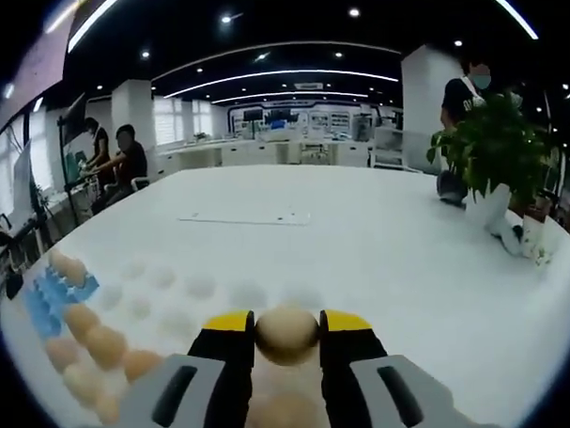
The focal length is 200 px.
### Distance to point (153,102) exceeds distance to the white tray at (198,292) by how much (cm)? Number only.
380.7

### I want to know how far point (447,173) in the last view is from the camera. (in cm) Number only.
48.0

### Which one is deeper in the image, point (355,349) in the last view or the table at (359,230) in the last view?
table at (359,230) in the last view

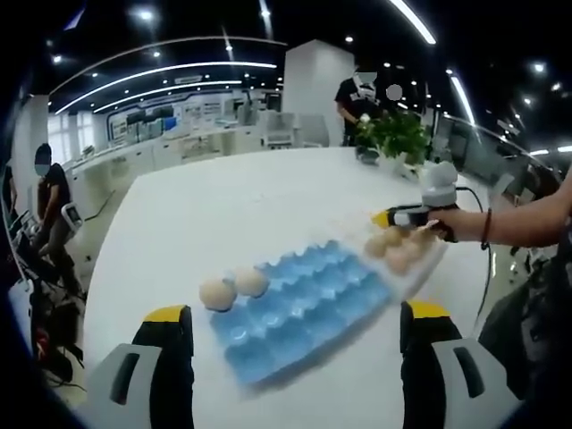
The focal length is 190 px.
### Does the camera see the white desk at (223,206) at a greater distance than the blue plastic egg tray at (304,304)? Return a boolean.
True

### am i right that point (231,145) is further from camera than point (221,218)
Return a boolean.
True

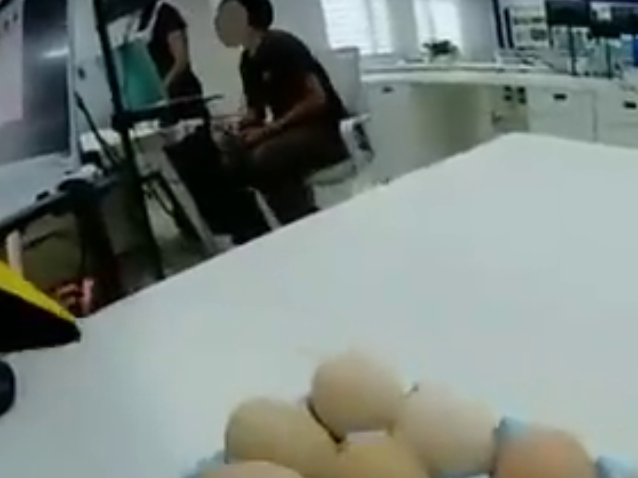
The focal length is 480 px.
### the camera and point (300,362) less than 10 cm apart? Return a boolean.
False

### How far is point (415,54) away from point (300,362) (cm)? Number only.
654.8

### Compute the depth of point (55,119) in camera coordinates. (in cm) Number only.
41.1

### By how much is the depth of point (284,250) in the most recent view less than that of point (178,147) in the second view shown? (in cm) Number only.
161.9

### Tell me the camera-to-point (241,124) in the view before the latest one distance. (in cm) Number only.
308.4

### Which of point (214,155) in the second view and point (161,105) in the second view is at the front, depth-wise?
point (214,155) in the second view

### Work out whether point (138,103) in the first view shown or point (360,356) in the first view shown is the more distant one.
point (138,103) in the first view shown

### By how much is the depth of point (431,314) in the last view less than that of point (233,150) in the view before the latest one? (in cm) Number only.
227.8

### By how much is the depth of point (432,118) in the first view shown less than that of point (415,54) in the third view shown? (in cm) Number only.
408.3

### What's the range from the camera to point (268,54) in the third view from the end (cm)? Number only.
330.3

